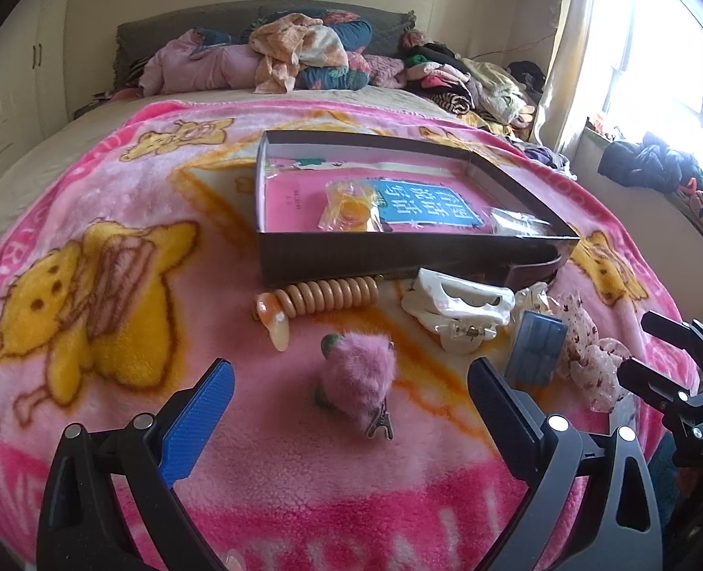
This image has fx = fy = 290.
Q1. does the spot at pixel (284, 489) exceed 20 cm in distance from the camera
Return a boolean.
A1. false

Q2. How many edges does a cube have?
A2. 12 edges

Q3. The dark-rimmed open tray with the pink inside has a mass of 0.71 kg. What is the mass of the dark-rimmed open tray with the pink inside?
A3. 0.71 kg

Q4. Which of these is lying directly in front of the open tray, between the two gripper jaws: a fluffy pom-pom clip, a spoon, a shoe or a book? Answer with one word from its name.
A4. Pom-pom

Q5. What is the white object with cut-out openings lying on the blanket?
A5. A hair claw clip

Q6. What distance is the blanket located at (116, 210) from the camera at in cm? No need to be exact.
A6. approx. 22 cm

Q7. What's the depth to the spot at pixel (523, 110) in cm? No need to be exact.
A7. approx. 131 cm

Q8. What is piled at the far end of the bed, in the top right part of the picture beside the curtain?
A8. A pile of clothes

